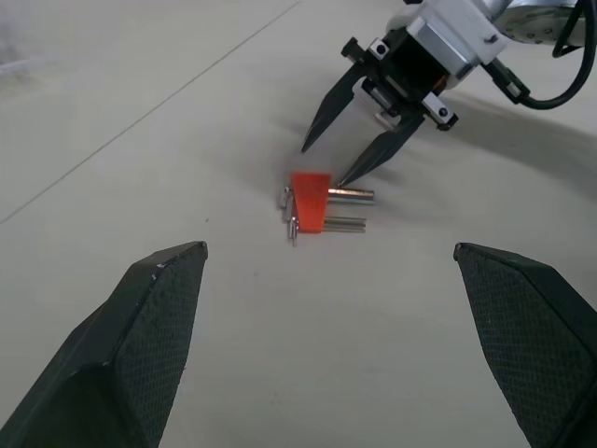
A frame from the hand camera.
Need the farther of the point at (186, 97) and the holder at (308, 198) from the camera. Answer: the point at (186, 97)
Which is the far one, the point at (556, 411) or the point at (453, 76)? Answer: the point at (453, 76)
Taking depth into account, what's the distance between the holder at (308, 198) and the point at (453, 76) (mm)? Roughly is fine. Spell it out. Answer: one hundred eleven millimetres
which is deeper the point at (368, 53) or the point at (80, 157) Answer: the point at (80, 157)
